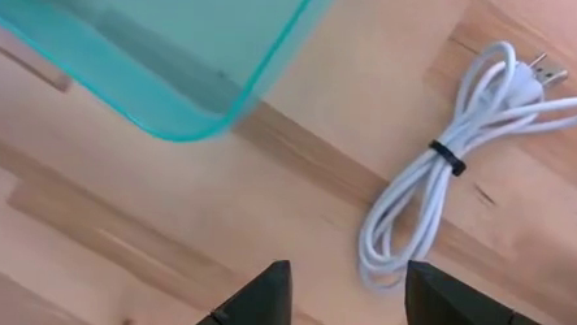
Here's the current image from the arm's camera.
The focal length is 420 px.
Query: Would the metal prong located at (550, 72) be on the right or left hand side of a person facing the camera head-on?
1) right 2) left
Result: 2) left
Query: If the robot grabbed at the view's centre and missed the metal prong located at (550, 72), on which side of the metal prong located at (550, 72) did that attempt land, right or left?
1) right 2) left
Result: 2) left
